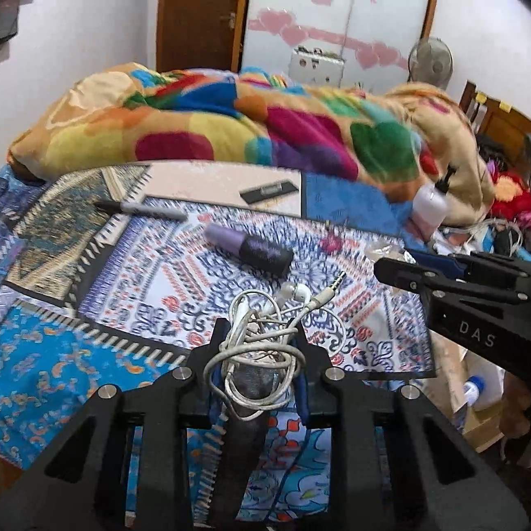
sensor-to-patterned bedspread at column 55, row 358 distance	15 cm.
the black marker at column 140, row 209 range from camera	26 cm.
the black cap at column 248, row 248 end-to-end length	5 cm.
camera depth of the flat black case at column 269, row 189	31 cm.
